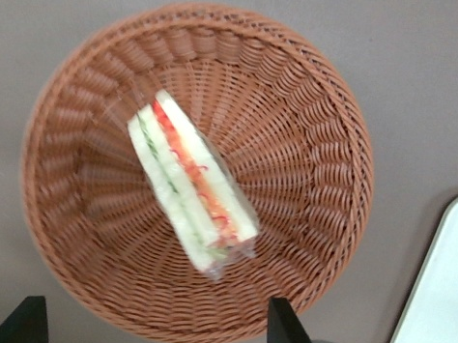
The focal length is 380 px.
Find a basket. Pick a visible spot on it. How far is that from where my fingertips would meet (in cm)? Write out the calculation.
Where the fingertips would meet: at (160, 302), depth ≈ 16.3 cm
Basket: at (70, 139), depth ≈ 33.4 cm
Forward = object depth - fingertip depth = 33.4 - 16.3 = 17.1 cm
Right of the fingertips ≈ -9.3 cm
Down from the fingertips ≈ -9.1 cm
Distance = √(forward² + right² + down²) = √(17.1² + (-9.3)² + (-9.1)²) = 21.5 cm
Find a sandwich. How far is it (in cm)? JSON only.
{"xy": [190, 183], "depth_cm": 26.7}
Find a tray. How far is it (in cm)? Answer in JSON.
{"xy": [457, 313], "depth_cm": 38.9}
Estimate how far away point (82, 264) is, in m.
0.35
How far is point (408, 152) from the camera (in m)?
0.35
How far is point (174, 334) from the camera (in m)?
0.34
